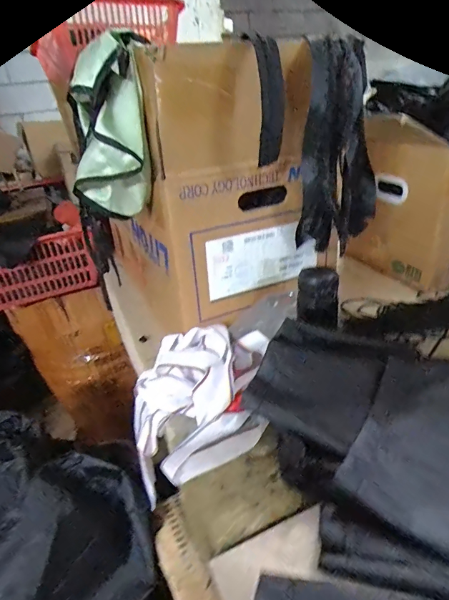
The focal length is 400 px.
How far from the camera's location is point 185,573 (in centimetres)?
62.9

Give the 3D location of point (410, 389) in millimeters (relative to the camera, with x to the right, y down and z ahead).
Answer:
(252, 120, 540)

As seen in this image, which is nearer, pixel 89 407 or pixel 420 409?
pixel 420 409

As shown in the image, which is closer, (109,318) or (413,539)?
(413,539)

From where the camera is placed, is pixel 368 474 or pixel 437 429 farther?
pixel 437 429

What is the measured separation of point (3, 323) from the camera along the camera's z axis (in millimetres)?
1102

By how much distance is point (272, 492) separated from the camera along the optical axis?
46.2 centimetres

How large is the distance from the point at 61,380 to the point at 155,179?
882mm

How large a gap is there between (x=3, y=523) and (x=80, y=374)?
0.580 metres

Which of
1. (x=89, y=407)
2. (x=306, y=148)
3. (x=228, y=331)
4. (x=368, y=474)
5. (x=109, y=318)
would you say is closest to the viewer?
(x=368, y=474)

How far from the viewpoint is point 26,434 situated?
0.834 meters

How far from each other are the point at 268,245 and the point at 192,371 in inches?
9.20

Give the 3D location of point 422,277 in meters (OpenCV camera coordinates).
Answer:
(0.401, -0.046, 0.809)

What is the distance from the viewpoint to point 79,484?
723 millimetres

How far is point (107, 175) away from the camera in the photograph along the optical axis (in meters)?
0.516

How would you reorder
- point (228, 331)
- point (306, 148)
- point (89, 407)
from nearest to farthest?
point (306, 148) → point (228, 331) → point (89, 407)

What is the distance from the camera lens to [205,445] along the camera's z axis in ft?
1.730

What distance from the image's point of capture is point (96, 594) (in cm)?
63.4

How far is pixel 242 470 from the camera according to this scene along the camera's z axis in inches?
19.63

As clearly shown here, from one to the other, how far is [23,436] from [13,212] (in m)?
1.020

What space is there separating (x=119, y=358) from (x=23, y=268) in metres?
0.384

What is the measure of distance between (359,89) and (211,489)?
22.22 inches

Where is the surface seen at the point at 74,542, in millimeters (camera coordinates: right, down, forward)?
(-252, 408, 673)
